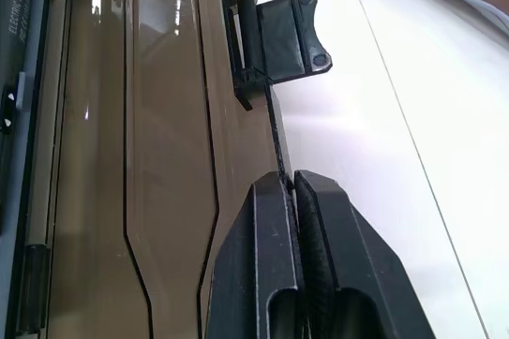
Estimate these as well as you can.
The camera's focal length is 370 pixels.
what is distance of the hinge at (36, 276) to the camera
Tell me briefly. In this image, the depth of the hinge at (36, 276) is roughly 12.9 cm.
